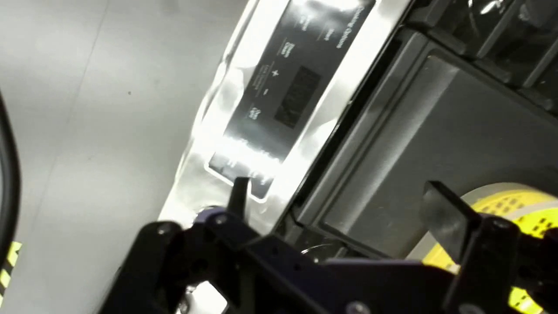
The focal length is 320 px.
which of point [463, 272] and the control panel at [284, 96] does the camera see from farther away the control panel at [284, 96]
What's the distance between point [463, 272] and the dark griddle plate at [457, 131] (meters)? approximately 0.288 m
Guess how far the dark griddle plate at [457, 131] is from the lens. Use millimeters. approximately 332 mm
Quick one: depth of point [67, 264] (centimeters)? approximately 42.3 cm
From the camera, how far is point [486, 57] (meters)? approximately 0.321 m
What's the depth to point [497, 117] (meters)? approximately 0.330 m
